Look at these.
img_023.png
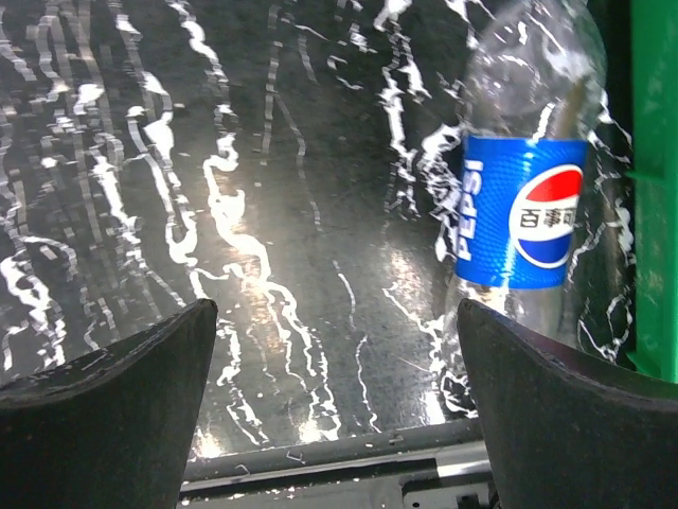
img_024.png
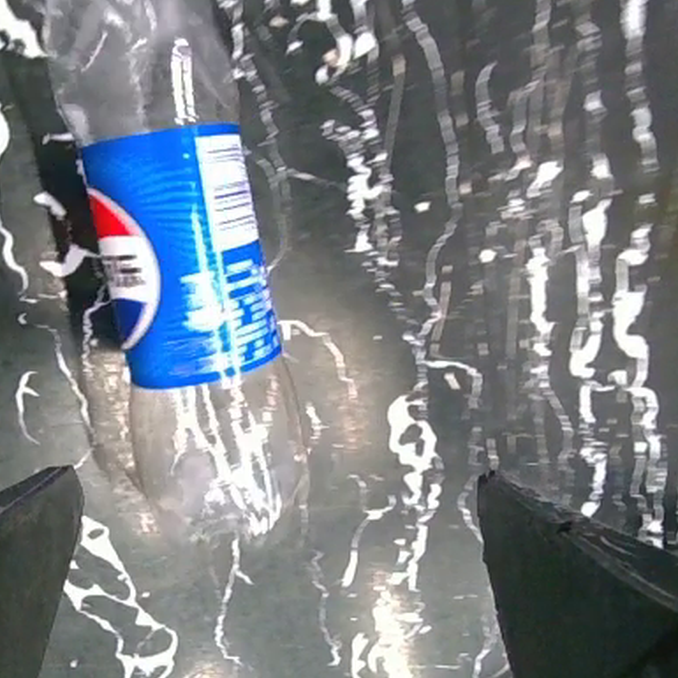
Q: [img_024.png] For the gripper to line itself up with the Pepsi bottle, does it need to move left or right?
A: Left
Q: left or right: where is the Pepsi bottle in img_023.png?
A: Right
